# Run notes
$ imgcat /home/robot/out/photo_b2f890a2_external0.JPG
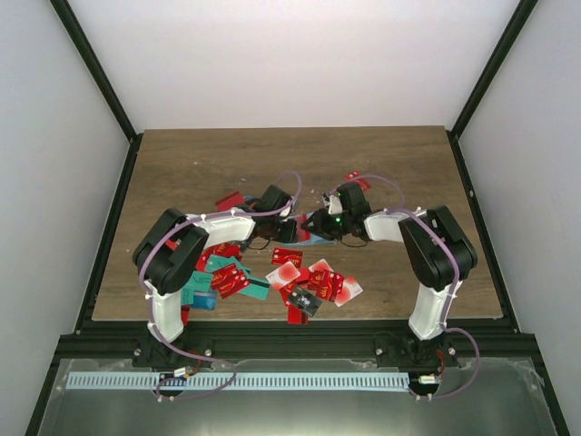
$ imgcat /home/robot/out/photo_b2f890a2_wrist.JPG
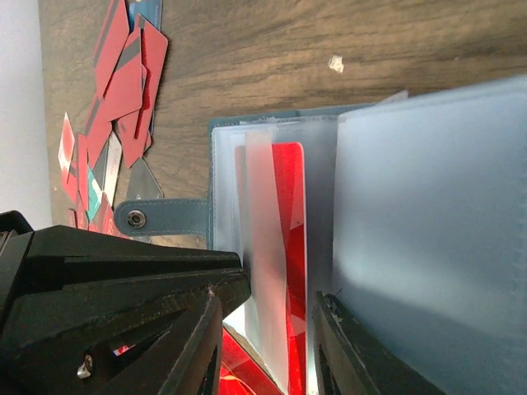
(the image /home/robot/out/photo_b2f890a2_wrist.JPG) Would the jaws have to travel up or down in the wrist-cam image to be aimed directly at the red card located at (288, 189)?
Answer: up
